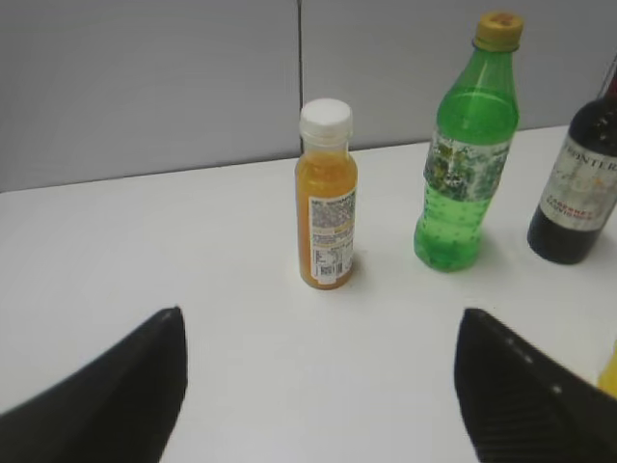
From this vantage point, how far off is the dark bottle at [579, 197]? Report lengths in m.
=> The depth is 0.406 meters.
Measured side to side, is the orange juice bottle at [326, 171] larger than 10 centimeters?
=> No.
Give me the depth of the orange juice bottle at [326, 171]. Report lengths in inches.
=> Around 13.9 inches.
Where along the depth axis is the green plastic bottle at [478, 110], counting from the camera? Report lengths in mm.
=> Roughly 341 millimeters from the viewpoint.
